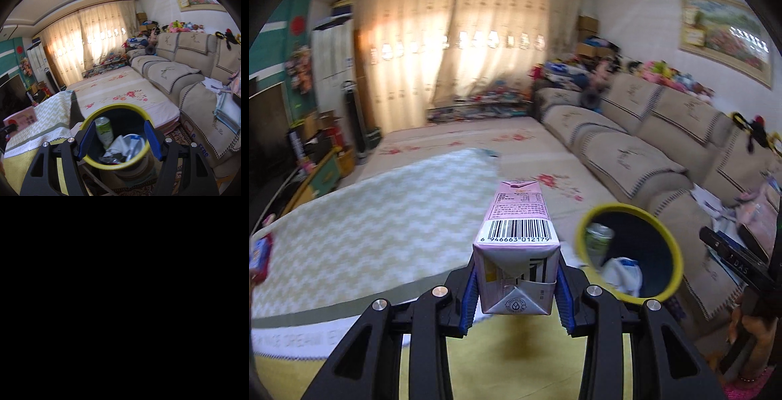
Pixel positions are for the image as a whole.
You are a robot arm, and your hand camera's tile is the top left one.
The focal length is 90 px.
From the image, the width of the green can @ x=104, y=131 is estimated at 61 mm.
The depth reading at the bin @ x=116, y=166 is 169 mm.
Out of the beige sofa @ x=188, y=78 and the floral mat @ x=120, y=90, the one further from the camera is the floral mat.
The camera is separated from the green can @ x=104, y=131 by 315 mm.
